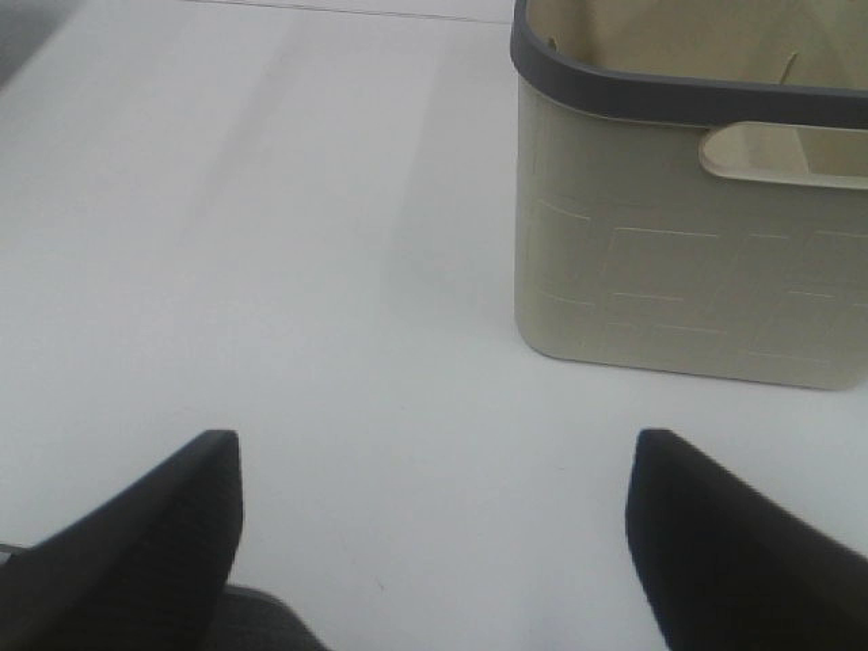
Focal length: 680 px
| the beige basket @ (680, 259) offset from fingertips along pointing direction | 21cm |
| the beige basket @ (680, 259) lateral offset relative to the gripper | Right: 12cm |
